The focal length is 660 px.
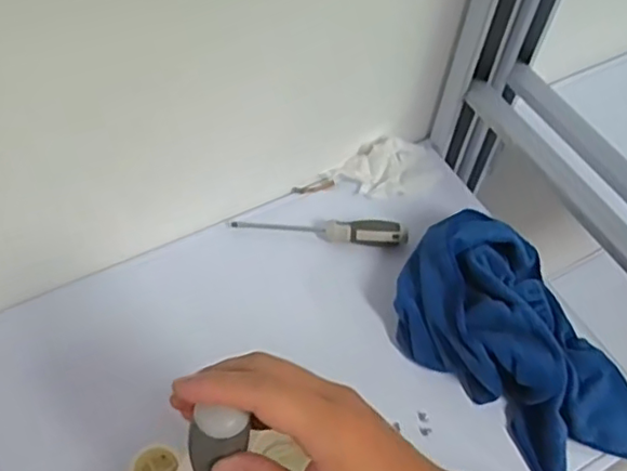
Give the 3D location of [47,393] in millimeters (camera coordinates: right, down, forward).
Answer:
(-245, 145, 616)

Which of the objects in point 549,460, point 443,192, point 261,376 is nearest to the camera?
point 261,376

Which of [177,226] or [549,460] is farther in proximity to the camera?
[177,226]

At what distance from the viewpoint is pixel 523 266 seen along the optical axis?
2.216ft

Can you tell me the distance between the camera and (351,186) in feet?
2.506

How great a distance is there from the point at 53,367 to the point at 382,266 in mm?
338

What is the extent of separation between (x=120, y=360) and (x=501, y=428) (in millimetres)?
367

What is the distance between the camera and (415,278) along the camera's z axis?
0.641 m

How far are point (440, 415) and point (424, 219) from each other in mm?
219

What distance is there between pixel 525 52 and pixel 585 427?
1.338 ft

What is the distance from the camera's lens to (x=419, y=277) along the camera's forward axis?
64.0cm

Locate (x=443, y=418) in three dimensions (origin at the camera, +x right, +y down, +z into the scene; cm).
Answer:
(12.2, 17.0, 61.9)

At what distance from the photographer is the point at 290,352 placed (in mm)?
644

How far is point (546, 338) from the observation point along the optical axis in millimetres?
587

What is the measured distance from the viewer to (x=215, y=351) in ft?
2.131

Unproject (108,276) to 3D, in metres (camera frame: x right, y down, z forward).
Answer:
(-0.214, 0.043, 0.697)

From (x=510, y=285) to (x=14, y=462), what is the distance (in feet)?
1.527

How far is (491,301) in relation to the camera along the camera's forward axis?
61.8 cm

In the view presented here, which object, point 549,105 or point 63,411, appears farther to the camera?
point 549,105

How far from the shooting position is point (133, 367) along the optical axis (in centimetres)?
64.0

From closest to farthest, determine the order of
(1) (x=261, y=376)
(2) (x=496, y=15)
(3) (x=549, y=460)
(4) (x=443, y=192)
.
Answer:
(1) (x=261, y=376) → (3) (x=549, y=460) → (2) (x=496, y=15) → (4) (x=443, y=192)

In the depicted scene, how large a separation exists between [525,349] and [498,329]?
30mm

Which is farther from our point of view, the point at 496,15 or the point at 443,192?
the point at 443,192
